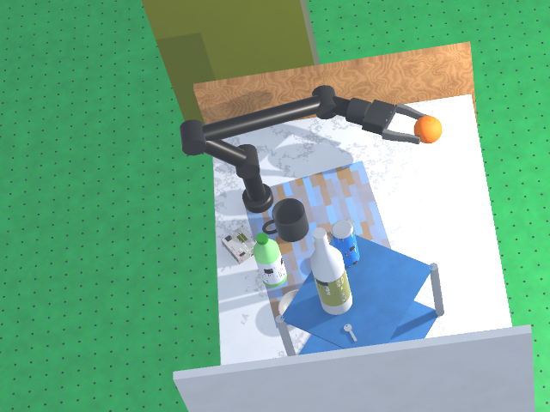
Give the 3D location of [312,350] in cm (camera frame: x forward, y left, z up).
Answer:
(360.3, -9.5, -36.8)

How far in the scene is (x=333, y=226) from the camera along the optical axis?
11.098 feet

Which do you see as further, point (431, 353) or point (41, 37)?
point (41, 37)

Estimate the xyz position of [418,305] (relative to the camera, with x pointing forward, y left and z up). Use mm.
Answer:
(3624, -368, -256)

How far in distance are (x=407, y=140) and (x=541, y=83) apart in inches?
53.77

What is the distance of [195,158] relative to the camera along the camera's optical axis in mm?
5006

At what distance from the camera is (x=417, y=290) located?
339.9 centimetres

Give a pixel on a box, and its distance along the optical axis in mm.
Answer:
(240, 244), 3797 mm

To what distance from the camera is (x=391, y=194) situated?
3842mm

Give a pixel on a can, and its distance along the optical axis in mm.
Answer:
(345,242), 3378 mm

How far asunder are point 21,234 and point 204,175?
0.668 metres

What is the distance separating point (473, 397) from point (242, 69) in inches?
77.00

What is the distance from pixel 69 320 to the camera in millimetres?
4706

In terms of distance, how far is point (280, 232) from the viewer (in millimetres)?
3786

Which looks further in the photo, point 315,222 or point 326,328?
point 315,222

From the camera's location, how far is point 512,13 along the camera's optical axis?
5140 millimetres

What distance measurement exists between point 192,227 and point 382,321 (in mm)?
1578

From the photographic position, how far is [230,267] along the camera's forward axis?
3.795 m

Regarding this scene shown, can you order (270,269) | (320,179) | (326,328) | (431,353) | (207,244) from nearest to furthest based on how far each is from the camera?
(431,353)
(326,328)
(270,269)
(320,179)
(207,244)
